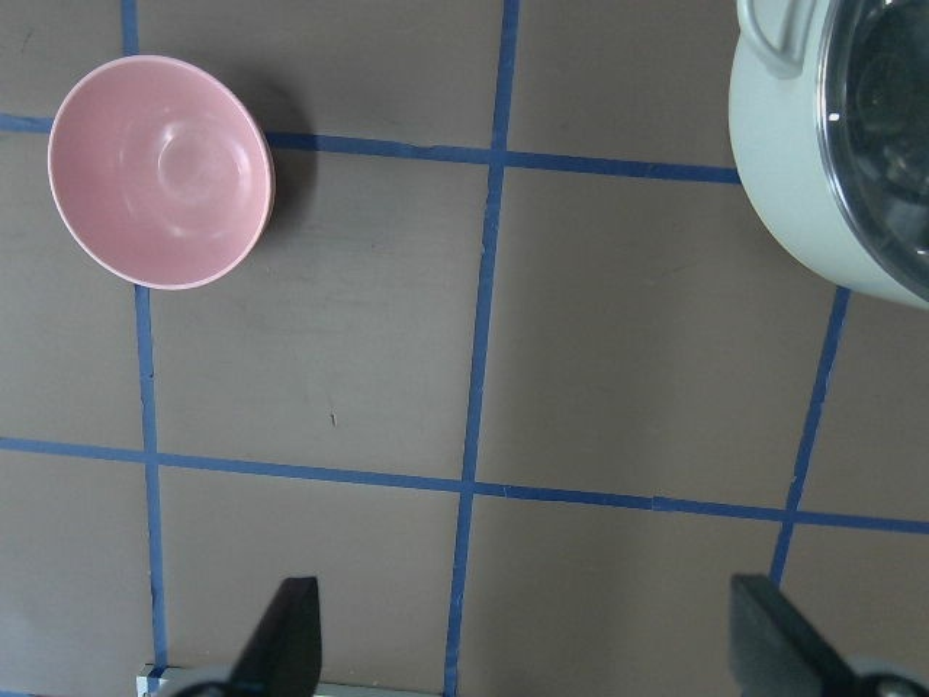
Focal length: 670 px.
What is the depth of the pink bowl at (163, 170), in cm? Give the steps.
Real size ≈ 13.1 cm
Edges: (83, 247), (234, 97)
Size in pixels = sqrt((234 - 83)^2 + (247 - 97)^2) = 213 px
Distance from the camera = focal length * real size / size in pixels = 670 * 13.1 / 213 = 41.2 cm
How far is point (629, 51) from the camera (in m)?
0.42
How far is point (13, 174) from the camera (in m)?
0.46
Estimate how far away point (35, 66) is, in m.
0.44
